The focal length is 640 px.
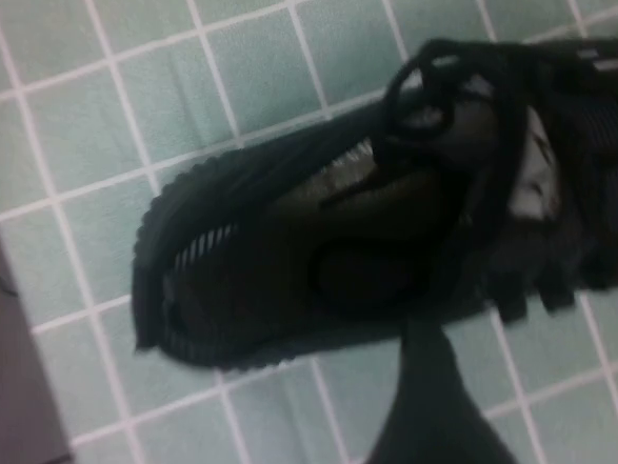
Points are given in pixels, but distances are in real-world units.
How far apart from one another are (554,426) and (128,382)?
0.19 meters

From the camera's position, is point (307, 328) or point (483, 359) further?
point (483, 359)

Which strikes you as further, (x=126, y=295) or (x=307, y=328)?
(x=126, y=295)

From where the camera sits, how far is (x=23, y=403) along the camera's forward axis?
0.895 feet

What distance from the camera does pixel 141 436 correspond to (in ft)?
0.90

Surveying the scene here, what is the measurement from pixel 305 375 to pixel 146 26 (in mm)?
168

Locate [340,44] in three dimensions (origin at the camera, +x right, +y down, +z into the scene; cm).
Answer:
(1.4, -8.3, 28.6)

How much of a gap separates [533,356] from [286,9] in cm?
18.8

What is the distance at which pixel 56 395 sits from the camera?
27.4 cm

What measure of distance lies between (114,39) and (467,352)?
0.21 m

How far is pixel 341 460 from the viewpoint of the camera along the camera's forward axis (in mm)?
277

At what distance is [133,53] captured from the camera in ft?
0.93

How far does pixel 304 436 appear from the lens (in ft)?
0.91

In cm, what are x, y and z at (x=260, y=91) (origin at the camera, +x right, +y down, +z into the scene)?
(-2.1, -6.2, 28.4)

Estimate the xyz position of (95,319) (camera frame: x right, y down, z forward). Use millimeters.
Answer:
(-92, 38, 276)

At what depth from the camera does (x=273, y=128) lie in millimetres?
283

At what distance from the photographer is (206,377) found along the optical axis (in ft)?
0.91

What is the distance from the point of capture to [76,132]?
0.28 m

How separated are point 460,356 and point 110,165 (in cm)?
17.5

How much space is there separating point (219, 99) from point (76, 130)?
6.3 centimetres

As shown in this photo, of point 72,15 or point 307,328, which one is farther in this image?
point 72,15
